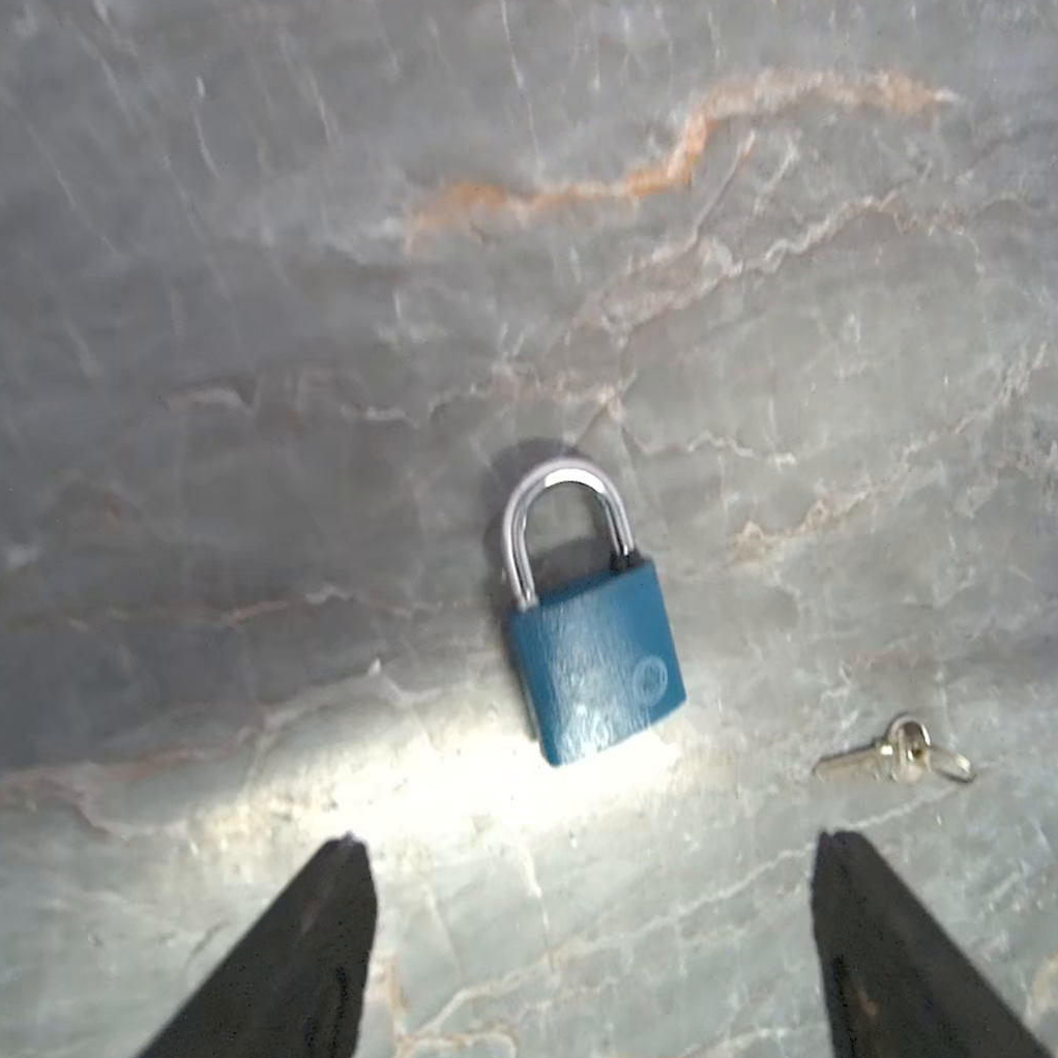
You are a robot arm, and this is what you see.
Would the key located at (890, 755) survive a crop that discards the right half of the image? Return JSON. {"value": "no"}
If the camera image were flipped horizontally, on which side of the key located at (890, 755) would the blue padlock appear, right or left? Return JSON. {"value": "right"}
